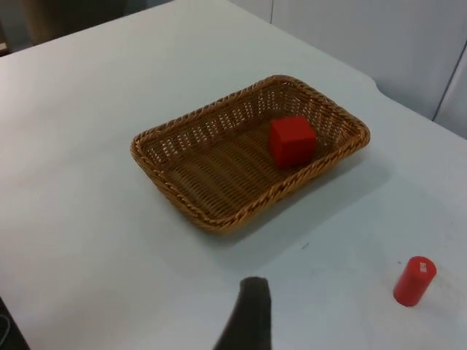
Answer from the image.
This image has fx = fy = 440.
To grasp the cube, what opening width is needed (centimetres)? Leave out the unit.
7.2
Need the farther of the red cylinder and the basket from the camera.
basket
